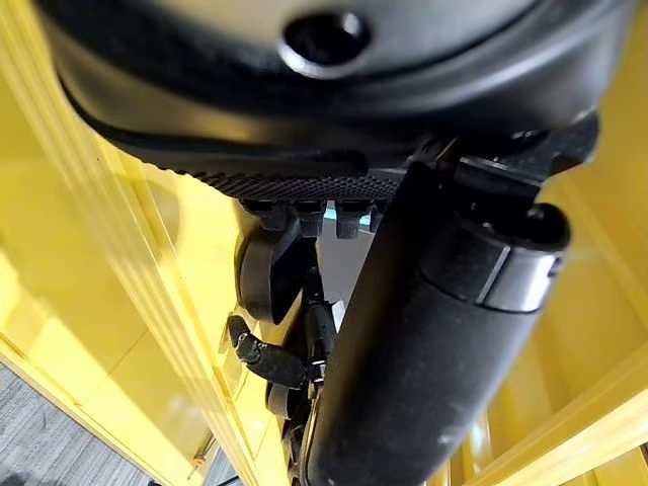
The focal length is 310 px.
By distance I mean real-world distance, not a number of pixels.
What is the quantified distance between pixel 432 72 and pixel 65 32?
0.057 m

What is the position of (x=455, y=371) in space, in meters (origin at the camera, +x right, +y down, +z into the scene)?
(0.026, 0.025, 0.067)

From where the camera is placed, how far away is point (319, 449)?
94 millimetres

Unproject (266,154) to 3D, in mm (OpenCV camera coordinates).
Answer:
(-14, -21, 62)

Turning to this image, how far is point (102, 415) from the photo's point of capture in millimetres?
664

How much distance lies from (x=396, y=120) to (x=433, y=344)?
0.147ft

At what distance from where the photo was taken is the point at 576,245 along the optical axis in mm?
272

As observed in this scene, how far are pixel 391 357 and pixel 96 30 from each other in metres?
0.078

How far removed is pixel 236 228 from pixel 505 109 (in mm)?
278

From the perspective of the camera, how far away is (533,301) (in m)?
0.059

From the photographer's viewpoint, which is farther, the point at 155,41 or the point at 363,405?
the point at 363,405

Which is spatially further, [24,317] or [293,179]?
[24,317]

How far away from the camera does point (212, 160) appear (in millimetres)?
66

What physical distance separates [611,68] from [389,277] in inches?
1.99

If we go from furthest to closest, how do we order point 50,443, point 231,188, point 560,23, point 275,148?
point 50,443 > point 231,188 > point 275,148 > point 560,23

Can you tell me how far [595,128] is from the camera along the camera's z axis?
0.182 feet

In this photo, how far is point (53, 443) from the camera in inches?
30.36

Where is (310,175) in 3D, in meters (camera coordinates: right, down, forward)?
(-0.006, -0.019, 0.072)

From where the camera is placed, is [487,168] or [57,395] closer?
[487,168]

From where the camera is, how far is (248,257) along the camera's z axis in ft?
1.026

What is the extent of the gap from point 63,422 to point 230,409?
778 mm

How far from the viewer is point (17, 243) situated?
440mm

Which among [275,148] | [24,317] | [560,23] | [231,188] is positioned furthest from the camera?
[24,317]
